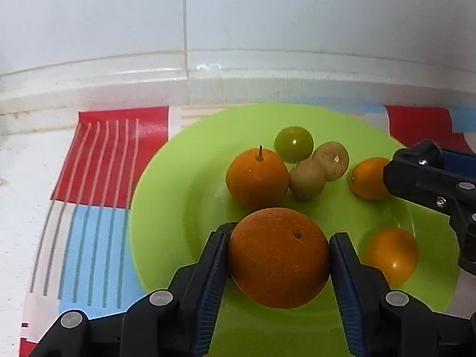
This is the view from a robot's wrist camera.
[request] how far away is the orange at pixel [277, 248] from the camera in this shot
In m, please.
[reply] Maybe 0.105 m.
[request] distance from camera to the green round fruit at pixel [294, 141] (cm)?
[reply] 23.2 cm, roughly.
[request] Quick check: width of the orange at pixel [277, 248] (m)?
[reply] Close to 0.037 m.
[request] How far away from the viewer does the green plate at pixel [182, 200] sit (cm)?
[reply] Its depth is about 19.5 cm.
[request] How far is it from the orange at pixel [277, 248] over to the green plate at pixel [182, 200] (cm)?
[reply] About 11.0 cm.
